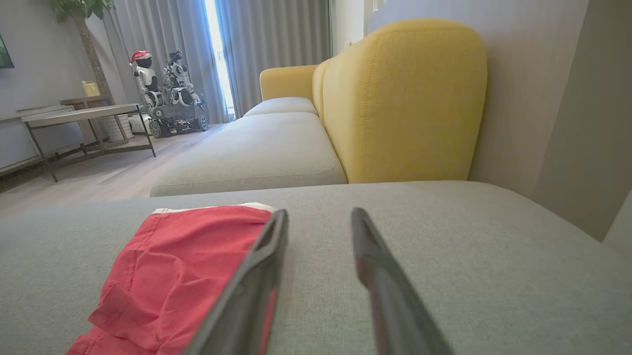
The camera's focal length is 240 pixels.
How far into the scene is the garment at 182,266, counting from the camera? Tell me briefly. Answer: About 217 mm from the camera.
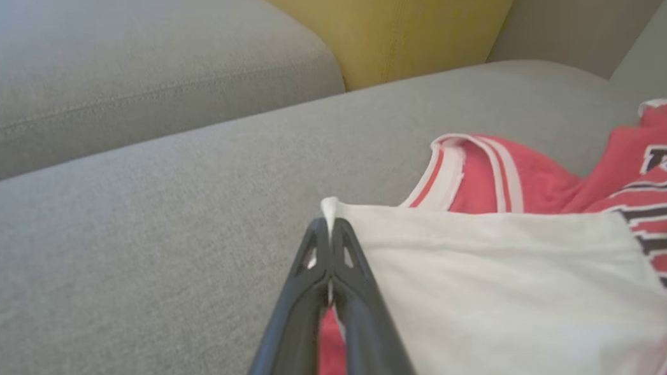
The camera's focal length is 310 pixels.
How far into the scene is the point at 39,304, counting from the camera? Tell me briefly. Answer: About 126 mm from the camera.
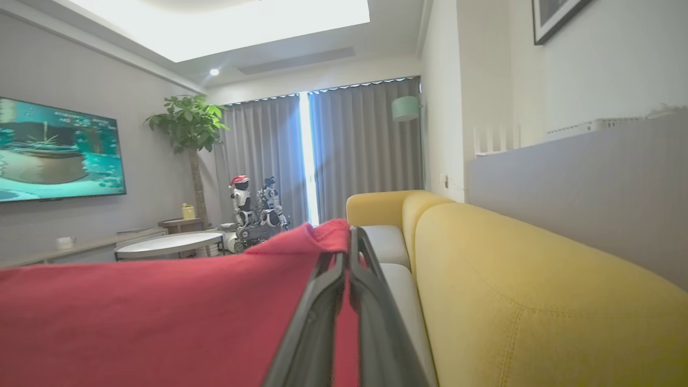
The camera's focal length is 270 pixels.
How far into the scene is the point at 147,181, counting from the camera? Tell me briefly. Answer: About 2817 mm from the camera.
